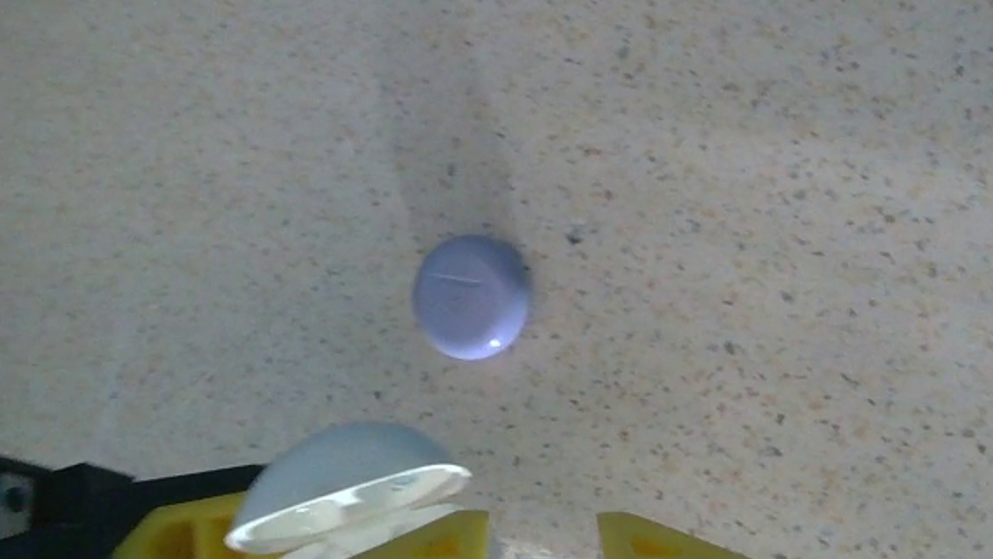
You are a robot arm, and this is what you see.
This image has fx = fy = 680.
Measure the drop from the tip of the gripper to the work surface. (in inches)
6.5 inches
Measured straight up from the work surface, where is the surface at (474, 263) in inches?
0.8 inches
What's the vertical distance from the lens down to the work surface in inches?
9.8 inches
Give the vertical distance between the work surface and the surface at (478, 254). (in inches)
0.7 inches
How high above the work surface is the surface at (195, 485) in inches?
5.6 inches
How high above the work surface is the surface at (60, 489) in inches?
5.7 inches
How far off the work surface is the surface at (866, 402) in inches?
0.0 inches
